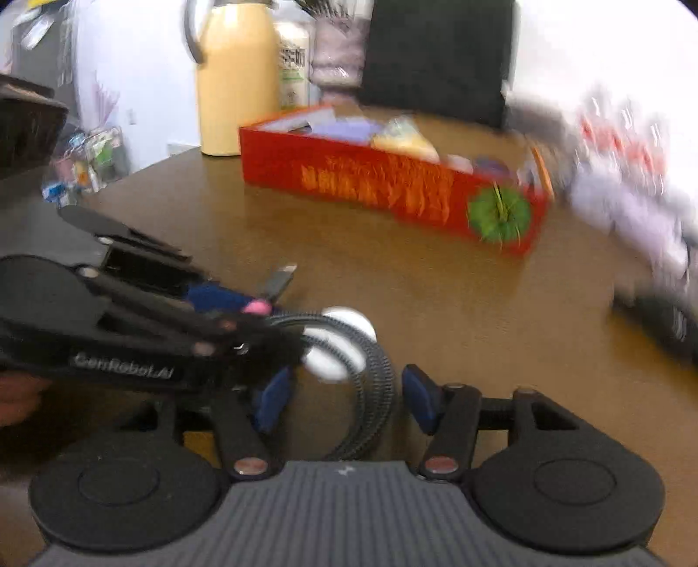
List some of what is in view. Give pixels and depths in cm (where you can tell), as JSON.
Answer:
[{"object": "plug", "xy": [340, 349], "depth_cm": 17.7}, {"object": "cable", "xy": [371, 388]}, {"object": "box", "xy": [393, 183], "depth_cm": 28.6}, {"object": "yellow thermos jug", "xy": [236, 79], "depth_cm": 37.4}]

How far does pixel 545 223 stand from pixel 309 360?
1.086 feet

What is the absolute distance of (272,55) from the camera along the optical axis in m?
0.38

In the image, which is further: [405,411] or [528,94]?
[528,94]

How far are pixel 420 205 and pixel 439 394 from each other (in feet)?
0.74

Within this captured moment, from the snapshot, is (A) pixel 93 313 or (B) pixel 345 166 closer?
(A) pixel 93 313

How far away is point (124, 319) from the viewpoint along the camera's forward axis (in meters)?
0.08

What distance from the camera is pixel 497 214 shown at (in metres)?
0.26

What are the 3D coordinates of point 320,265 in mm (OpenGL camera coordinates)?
(-22, 21, -248)

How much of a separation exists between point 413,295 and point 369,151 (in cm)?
14.1

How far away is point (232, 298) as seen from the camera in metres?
0.16

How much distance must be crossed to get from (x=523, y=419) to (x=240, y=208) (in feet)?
1.05

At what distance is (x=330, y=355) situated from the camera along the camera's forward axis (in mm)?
177

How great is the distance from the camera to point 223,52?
34.2 centimetres

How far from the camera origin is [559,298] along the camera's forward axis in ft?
0.77

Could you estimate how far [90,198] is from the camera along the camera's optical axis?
0.36 metres

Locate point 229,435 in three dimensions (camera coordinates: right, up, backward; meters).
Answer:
(-0.027, -0.033, -0.066)

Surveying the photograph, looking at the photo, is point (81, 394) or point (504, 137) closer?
point (81, 394)
